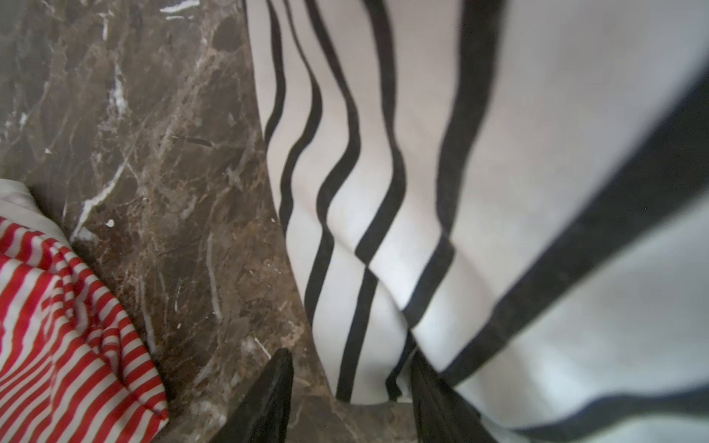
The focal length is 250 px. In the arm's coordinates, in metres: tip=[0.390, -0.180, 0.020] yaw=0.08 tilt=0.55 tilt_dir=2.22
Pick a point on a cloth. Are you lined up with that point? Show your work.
Cloth: pixel (82, 390)
Going straight down, the gripper lands at: (353, 358)
Offset right in the image ≈ -0.129 m
Offset up in the image ≈ -0.025 m
Image right, in the arm's axes = (cos(yaw), sin(yaw)) = (cos(0.08), sin(0.08)) = (0.997, 0.080)
Image up, in the arm's axes = (-sin(yaw), cos(yaw)) = (-0.080, 0.997)
Move = offset right × image right + offset up × image up = -0.129 × (0.997, 0.080) + (-0.025) × (-0.080, 0.997) = (-0.127, -0.035) m
Target = tip + move = (0.390, -0.180) + (-0.127, -0.035) = (0.263, -0.215) m
Distance to move = √((-0.127)² + (-0.035)²) = 0.132 m
Lined up (within 0.02 m)? 0.132 ≥ 0.02, so no
